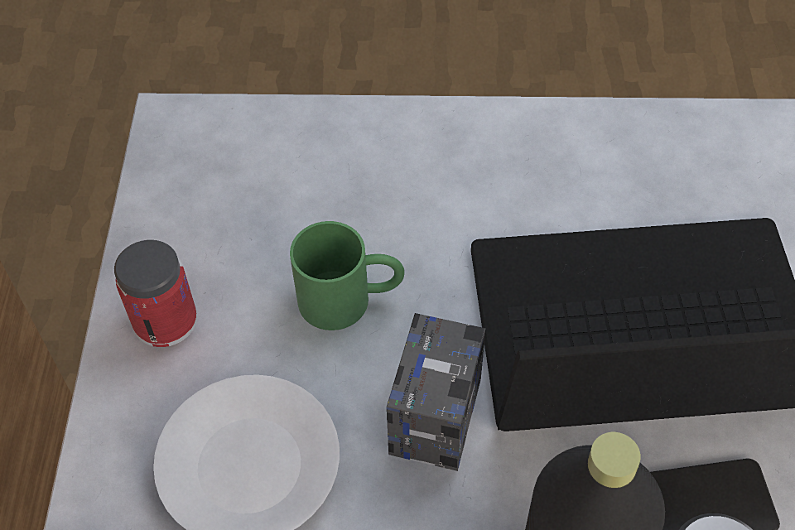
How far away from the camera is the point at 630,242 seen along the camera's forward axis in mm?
1138

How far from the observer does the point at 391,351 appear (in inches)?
42.61

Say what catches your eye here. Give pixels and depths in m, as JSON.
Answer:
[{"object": "box", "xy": [435, 391], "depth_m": 0.949}, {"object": "mug", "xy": [334, 260], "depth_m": 1.117}]

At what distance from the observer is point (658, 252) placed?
3.707 feet

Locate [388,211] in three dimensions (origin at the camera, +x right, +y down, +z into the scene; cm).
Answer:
(-0.9, -5.7, 118.0)

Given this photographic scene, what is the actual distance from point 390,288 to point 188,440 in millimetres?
241

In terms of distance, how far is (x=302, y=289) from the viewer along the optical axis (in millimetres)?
1055

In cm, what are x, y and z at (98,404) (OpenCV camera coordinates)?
(-28.2, 13.2, 105.4)

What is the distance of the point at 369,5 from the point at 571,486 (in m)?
2.184

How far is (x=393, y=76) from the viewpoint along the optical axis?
8.537 feet

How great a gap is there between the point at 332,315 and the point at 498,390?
0.174 metres

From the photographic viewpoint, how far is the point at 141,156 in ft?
4.031

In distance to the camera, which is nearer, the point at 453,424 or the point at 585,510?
the point at 585,510

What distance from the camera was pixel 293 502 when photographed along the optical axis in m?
0.985

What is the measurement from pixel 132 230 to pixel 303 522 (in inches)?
15.25

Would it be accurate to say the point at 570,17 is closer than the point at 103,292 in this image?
No

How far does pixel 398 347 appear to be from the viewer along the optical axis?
1.085 meters

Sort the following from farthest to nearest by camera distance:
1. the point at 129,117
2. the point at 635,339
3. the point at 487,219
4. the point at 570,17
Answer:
1. the point at 570,17
2. the point at 129,117
3. the point at 487,219
4. the point at 635,339
